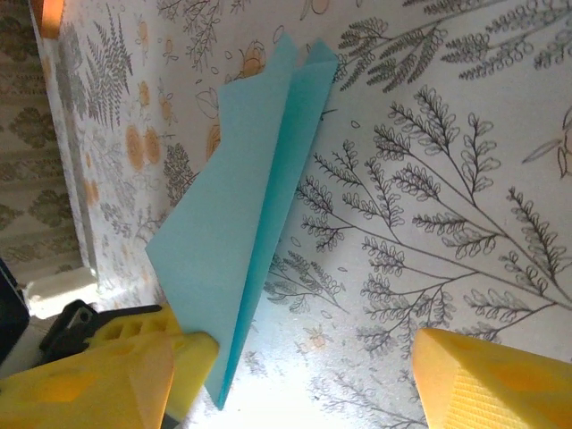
Prompt: How far does pixel (41, 241) lie from the point of view of this shot in cm? Round it.
Response: 61 cm

Prompt: Tell me the distance from the viewpoint to pixel (278, 71). Report lengths in cm. Round it.
Response: 14 cm

Prompt: In this picture, how far from the camera is pixel (122, 40) in cm? Round it.
Response: 28 cm

Prompt: Checking: how far is pixel (20, 243) from my camera right now in cm? Round it.
Response: 59 cm

Prompt: Depth reading at pixel (542, 324) in cm? Round it.
Response: 10 cm

